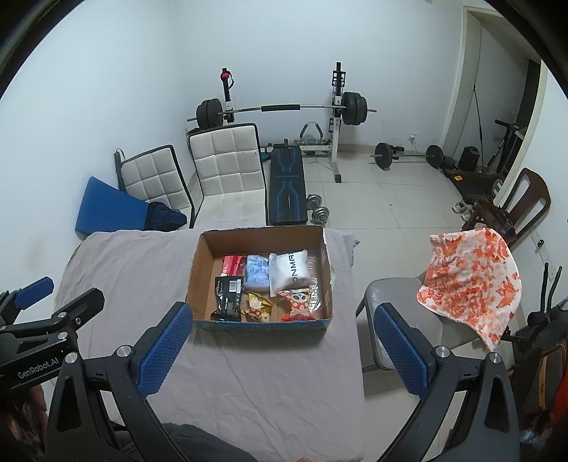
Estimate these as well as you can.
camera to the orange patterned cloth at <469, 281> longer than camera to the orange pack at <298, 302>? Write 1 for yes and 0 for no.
1
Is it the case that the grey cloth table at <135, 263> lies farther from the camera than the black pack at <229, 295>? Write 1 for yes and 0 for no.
1
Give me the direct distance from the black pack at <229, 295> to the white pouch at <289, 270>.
Around 169 mm.
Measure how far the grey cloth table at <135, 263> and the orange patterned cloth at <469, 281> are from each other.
Around 1244 mm.
